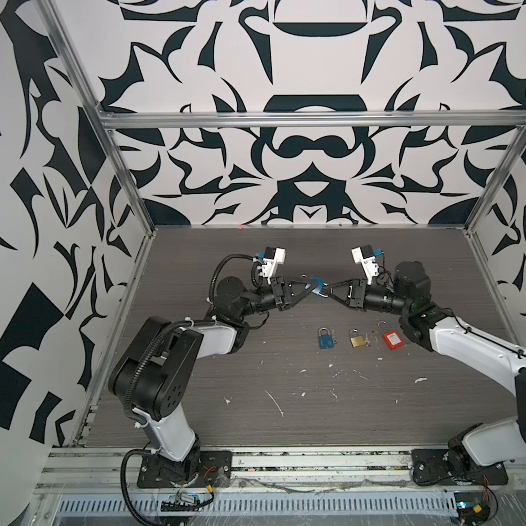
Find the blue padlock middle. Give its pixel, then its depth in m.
(326, 341), 0.950 m
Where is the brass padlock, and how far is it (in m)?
(356, 340), 0.965 m
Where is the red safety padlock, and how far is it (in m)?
(392, 343), 0.936 m
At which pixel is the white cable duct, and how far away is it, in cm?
(399, 502), 72.3 cm
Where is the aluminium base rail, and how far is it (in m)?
(266, 468), 0.766 m
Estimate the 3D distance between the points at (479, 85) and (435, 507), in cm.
102.6
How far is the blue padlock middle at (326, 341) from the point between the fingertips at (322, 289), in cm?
23.3
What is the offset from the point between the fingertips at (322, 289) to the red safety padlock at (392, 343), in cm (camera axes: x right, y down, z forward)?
20.5, 16.1, 15.4
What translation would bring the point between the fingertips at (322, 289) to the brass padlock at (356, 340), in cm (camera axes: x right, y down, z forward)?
11.1, 15.9, 18.3
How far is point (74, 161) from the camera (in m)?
0.87
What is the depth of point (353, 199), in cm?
119.7
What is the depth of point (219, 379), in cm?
89.3
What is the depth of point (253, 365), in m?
0.92
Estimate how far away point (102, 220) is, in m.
1.01
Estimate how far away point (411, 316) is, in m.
0.69
